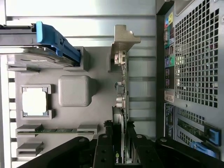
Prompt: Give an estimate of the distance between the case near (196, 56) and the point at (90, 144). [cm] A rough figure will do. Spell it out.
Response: Fifteen centimetres.

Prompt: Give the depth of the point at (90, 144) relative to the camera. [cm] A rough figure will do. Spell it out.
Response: Ten centimetres.

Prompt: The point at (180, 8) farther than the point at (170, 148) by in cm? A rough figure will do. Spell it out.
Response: Ten centimetres.

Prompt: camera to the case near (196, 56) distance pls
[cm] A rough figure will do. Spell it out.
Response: Sixteen centimetres.

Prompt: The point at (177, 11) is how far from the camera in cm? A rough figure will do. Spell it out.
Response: Twenty centimetres.

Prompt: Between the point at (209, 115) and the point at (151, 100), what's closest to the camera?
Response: The point at (209, 115).

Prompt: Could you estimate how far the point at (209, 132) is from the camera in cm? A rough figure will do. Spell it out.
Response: Thirteen centimetres.

